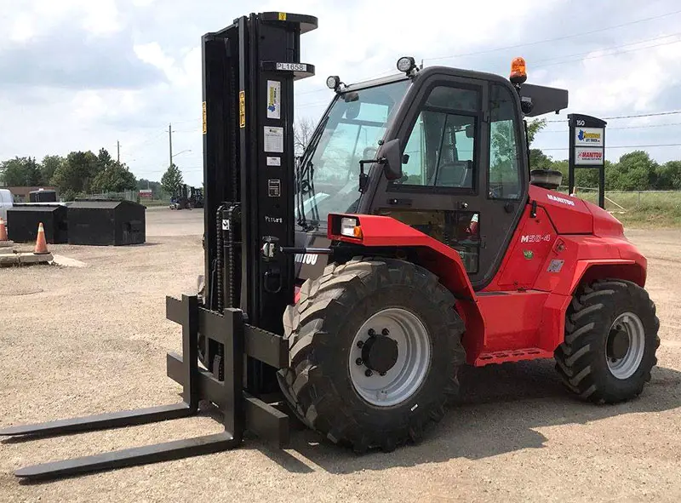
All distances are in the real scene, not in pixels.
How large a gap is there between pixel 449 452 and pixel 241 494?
145 centimetres

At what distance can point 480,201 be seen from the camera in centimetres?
516

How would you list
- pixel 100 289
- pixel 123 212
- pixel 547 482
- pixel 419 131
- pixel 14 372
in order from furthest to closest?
pixel 123 212 > pixel 100 289 > pixel 14 372 > pixel 419 131 > pixel 547 482

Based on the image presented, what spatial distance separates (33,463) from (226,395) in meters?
1.24

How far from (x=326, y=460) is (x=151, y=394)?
2.04 metres

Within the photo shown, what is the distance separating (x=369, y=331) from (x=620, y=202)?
3801 centimetres

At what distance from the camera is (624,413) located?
5.29 m

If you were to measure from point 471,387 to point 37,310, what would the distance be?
654 centimetres

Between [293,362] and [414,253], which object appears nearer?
[293,362]

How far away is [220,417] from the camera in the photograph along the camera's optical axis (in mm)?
4832

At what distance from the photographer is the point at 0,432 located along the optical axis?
4371 mm

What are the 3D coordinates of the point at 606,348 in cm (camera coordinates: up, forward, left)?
(-83, 552, -227)

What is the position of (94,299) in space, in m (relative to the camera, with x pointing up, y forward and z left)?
(-0.76, 10.27, 3.92)

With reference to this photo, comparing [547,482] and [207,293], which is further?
[207,293]

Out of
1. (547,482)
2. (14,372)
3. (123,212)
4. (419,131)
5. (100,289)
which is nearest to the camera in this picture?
(547,482)

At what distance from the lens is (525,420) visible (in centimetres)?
501

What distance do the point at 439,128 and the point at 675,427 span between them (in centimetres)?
289

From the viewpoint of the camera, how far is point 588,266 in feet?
17.7

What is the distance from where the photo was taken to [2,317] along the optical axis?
28.8 ft

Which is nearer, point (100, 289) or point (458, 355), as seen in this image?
point (458, 355)

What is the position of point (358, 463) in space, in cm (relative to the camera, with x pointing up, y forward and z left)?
(-133, 405, -11)

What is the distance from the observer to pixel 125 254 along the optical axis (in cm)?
1695

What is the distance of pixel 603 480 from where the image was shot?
391 cm
